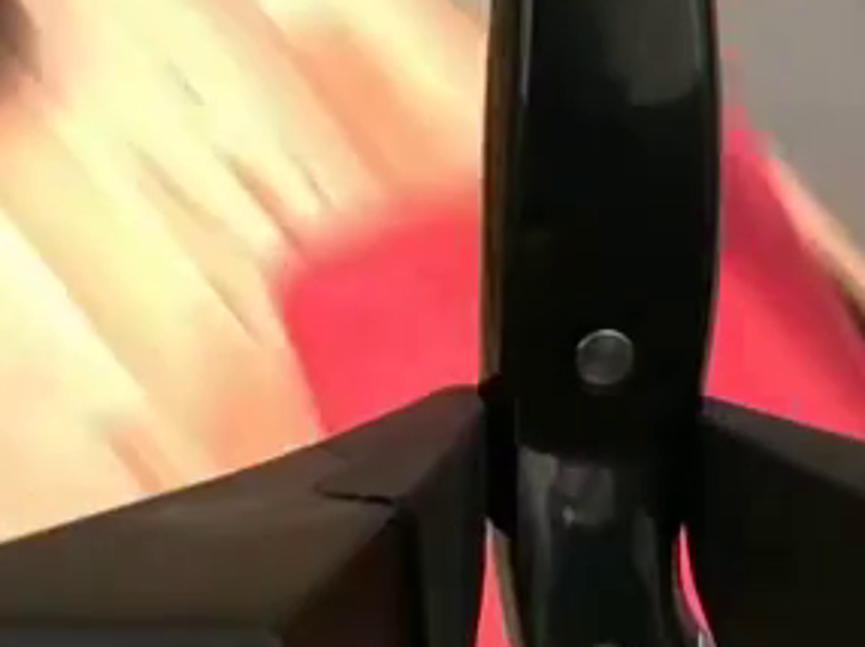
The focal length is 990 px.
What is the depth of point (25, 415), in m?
0.355
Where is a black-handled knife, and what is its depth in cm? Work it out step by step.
Pixel: (594, 146)
Opposite edges: (484, 230), (719, 239)
Apparent size = sqrt((719 - 484)^2 + (239 - 230)^2) = 235 px
Actual size ≈ 2.2 cm
Distance from the camera = focal length * actual size / apparent size = 990 * 2.2 / 235 = 9.3 cm
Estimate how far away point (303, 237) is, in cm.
39.4
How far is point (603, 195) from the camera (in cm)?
9.1
